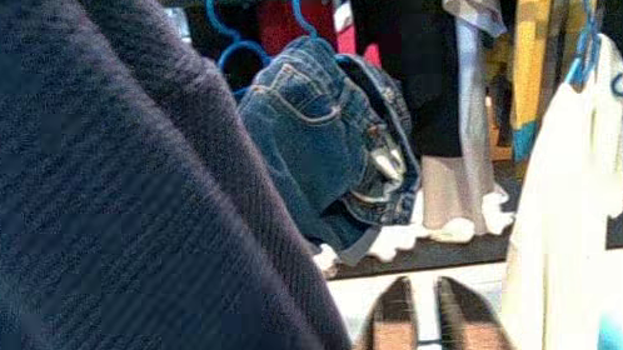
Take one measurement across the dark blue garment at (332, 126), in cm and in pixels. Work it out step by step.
True span ≈ 24.3 cm
Edge pixels: (288, 45), (385, 224)
Apparent span = √((385 - 288)² + (224 - 45)²) = 204 px
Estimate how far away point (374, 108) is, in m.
0.655
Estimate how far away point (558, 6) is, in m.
0.637
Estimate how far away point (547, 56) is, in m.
0.672
